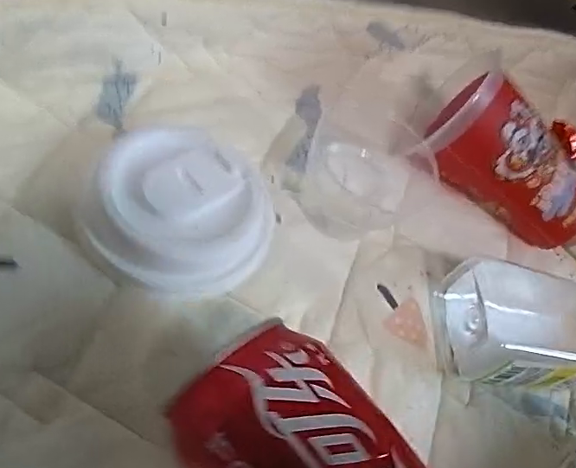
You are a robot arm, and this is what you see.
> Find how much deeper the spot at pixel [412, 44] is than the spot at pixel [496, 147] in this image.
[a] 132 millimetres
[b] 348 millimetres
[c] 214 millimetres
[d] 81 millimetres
d
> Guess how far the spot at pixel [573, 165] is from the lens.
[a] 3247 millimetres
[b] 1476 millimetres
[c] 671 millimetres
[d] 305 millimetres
d
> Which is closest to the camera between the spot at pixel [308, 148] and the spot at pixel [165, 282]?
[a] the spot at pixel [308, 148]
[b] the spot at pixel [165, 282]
b
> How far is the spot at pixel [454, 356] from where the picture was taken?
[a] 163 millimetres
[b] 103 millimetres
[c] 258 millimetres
c
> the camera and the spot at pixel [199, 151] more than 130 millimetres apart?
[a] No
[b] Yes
b
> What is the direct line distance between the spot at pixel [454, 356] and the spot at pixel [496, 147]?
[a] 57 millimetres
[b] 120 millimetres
b
